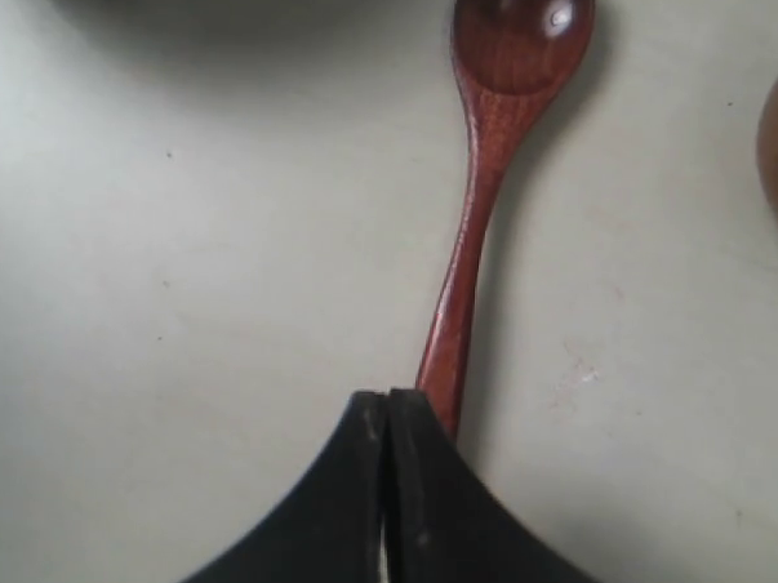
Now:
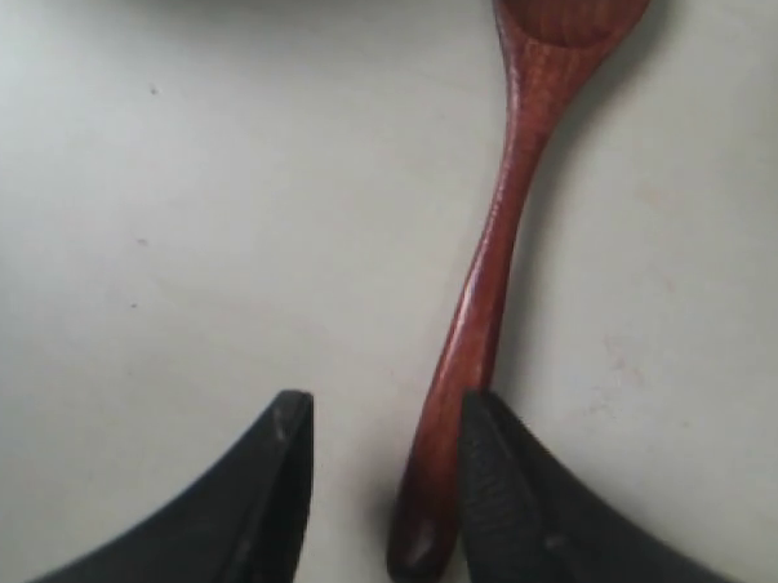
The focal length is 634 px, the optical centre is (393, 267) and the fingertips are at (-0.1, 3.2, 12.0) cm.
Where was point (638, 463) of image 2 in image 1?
[598, 449]
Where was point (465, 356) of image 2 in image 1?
[441, 363]
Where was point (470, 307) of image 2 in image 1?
[443, 321]
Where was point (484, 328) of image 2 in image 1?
[456, 338]
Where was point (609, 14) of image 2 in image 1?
[552, 63]
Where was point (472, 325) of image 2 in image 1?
[446, 336]
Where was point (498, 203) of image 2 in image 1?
[464, 231]
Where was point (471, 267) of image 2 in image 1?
[443, 287]
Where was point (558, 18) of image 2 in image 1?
[509, 69]
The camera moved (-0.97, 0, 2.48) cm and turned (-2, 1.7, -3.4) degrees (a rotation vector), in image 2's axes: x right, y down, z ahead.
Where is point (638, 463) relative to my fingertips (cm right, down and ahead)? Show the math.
Same point in image 1: (598, 449)
Lens distortion: small
Without the rotation = (598, 449) rotated by (2, -1.7, 3.4) degrees = (565, 435)
Shift in x = 565 - 638 = -73 px
Pixels from centre = 565 - 393 = 172 px
Depth = (focal length * move right - pixels from centre * move ahead) / shift = (634 * (-0.97) - 172 * 2.48) / (-73) = (-614.98 - 426.56) / (-73) = -1041.54 / (-73) = 14.3 cm
Right of the camera = (x - centre x) * depth / focal length = (638 - 393) * 14.3 / 634 = 5.5 cm
Down from the camera = (y - centre y) * depth / focal length = (463 - 267) * 14.3 / 634 = 4.4 cm
Offset = (right, down, depth) - fingertips = (5.5, 4.4, 14.3) - (-0.1, 3.2, 12.0) = (5.6, 1.2, 2.3) cm
Would the fingertips close on that exact spot? no
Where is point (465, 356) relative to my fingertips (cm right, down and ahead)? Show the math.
Same point in image 1: (441, 363)
Lens distortion: small
Without the rotation = (441, 363) rotated by (2, -1.7, 3.4) degrees = (417, 342)
Shift in x = 417 - 465 = -48 px
Pixels from centre = 417 - 393 = 24 px
Depth = (focal length * move right - pixels from centre * move ahead) / shift = (634 * (-0.97) - 24 * 2.48) / (-48) = (-614.98 - 59.52) / (-48) = -674.5 / (-48) = 14.1 cm
Right of the camera = (x - centre x) * depth / focal length = (465 - 393) * 14.1 / 634 = 1.6 cm
Down from the camera = (y - centre y) * depth / focal length = (356 - 267) * 14.1 / 634 = 2.0 cm
Offset = (right, down, depth) - fingertips = (1.6, 2.0, 14.1) - (-0.1, 3.2, 12.0) = (1.7, -1.2, 2.1) cm
Would the fingertips close on that exact spot? no
